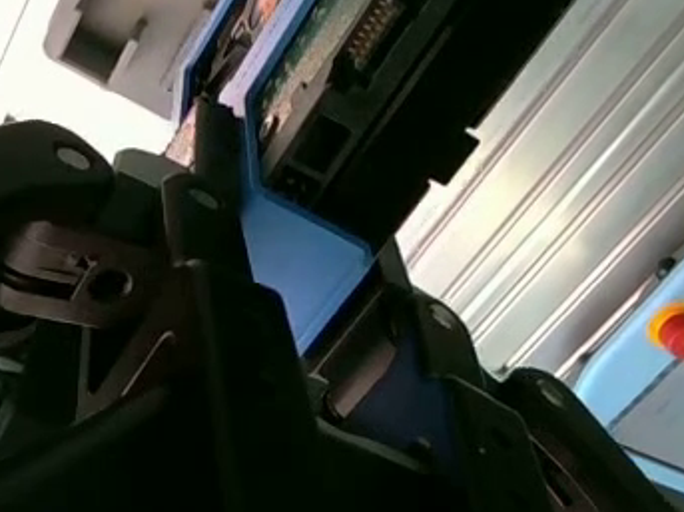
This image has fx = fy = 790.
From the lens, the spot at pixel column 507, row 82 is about 5.0 in away.
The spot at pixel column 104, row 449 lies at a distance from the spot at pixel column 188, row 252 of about 1.3 in.
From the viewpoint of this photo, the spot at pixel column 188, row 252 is 4.0 in away.
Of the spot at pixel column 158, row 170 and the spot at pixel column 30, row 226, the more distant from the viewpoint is the spot at pixel column 158, row 170.
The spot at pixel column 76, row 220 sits 4.0 in from the camera.
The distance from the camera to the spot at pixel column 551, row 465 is 4.7 in.
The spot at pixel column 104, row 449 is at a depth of 2.9 in.
